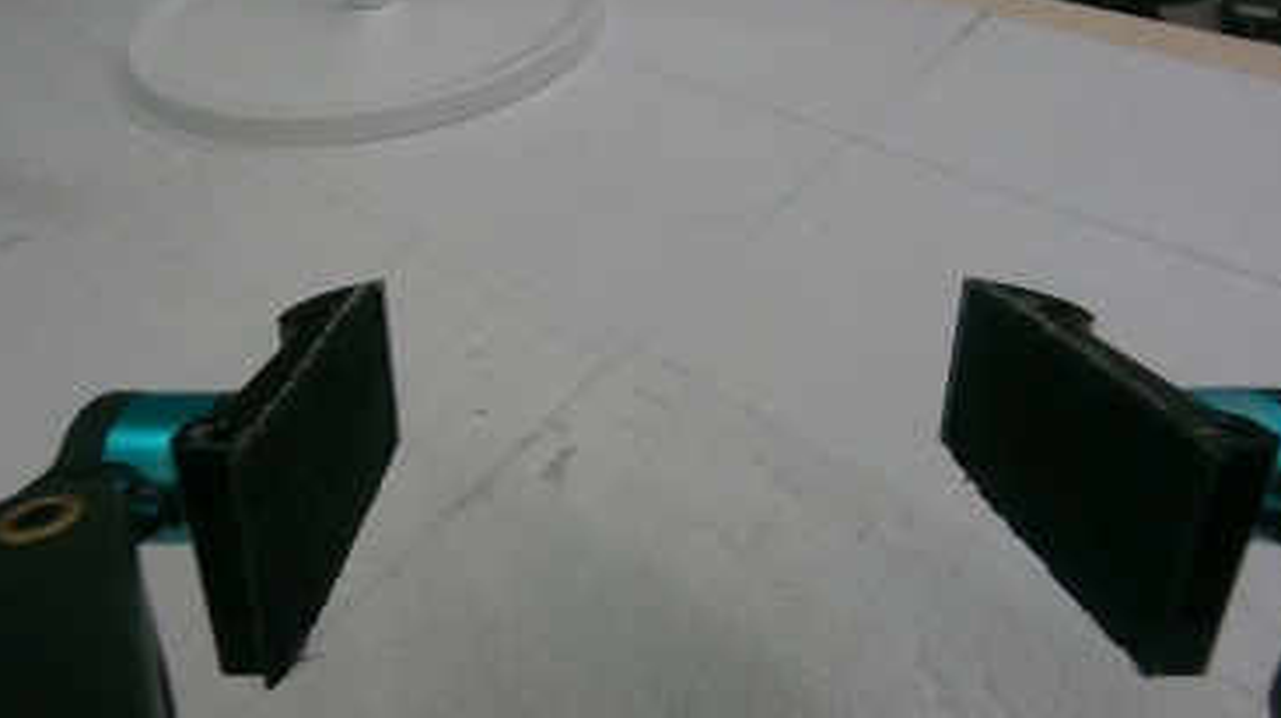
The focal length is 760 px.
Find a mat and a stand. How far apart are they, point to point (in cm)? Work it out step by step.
Mat: pixel (673, 544), depth ≈ 15.4 cm
Stand: pixel (369, 26), depth ≈ 32.3 cm
Offset across the image ≈ 20.0 cm
Depth offset = 32.3 - 15.4 = 16.9 cm
Straight-line distance = √(offset across the image² + depth offset²) = √(20.0² + 16.9²) = 26.2 cm
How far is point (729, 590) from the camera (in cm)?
14.6
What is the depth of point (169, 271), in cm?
22.6
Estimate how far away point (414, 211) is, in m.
0.242
